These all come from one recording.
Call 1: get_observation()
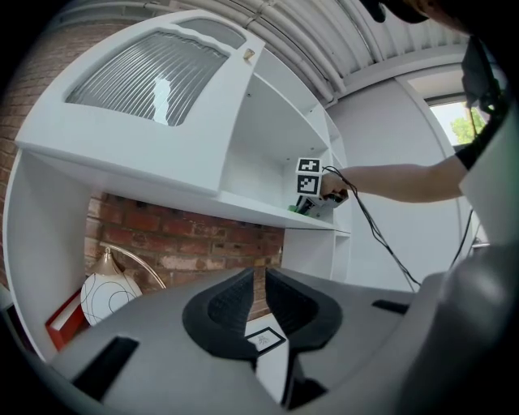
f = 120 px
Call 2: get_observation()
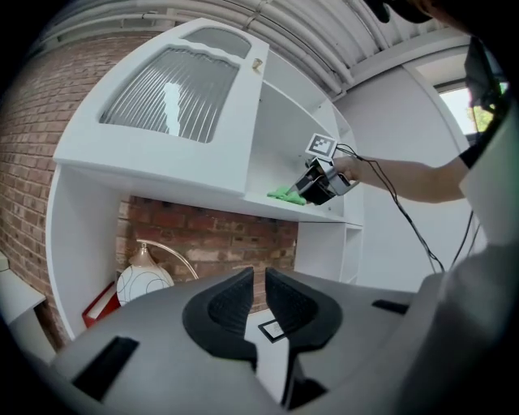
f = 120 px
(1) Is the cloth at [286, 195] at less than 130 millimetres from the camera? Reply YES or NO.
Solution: NO
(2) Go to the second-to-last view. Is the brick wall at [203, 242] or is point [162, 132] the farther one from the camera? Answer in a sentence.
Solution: The brick wall at [203, 242] is more distant.
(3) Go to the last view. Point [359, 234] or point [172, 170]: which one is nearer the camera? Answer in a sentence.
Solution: Point [172, 170] is closer to the camera.
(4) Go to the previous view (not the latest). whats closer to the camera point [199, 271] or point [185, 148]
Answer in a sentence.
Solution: The closer one is point [185, 148].
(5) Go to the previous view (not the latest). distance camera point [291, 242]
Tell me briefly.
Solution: Estimated at 513 millimetres.
